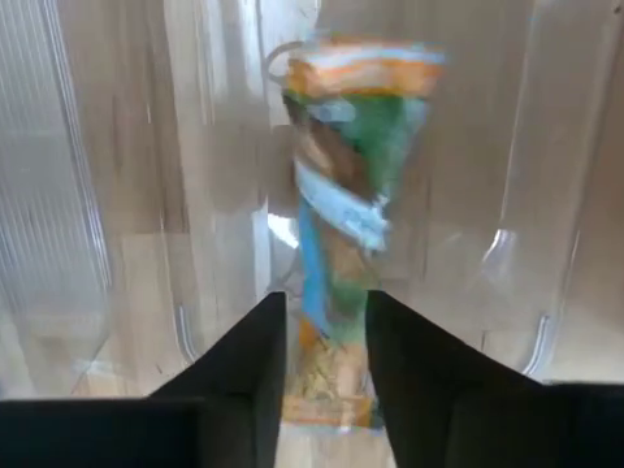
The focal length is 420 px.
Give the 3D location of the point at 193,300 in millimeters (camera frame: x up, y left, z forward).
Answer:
(-28, 50, 174)

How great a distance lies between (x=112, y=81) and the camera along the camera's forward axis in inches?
5.71

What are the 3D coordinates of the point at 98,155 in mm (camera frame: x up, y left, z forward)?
(30, 81, 154)

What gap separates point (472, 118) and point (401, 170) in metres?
0.029

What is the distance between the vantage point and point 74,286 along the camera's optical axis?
0.173 m

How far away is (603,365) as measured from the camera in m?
0.179

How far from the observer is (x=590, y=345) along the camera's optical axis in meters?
0.176

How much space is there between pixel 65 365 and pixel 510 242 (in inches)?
7.79

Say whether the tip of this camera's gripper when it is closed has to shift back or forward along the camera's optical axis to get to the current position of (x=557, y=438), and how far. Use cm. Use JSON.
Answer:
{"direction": "back", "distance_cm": 6.8}

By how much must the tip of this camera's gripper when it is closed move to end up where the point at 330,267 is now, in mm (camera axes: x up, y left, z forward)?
(8, -4, 29)

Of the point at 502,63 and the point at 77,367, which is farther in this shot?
the point at 77,367

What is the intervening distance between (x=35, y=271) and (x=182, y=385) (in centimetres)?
14.8

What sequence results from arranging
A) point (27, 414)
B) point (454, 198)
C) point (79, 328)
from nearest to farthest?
point (27, 414)
point (454, 198)
point (79, 328)

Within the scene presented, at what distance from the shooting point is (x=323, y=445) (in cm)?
19.7

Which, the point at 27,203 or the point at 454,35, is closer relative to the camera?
the point at 454,35

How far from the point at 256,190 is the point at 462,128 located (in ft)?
0.249

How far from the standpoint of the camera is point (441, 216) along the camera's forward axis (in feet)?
0.527

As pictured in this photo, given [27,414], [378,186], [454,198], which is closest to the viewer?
[27,414]

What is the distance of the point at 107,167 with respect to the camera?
0.510 feet

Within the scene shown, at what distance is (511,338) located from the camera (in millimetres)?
177

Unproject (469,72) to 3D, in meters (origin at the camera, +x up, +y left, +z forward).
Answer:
(0.054, -0.052, 0.143)

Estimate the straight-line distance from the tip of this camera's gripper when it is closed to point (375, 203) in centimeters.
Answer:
3.8

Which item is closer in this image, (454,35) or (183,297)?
(454,35)

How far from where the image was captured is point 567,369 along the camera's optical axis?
180 millimetres

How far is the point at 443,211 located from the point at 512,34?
61 millimetres

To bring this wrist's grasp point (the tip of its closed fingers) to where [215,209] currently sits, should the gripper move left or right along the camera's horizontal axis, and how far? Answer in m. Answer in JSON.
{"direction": "left", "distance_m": 0.040}

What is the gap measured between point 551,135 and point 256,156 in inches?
4.03
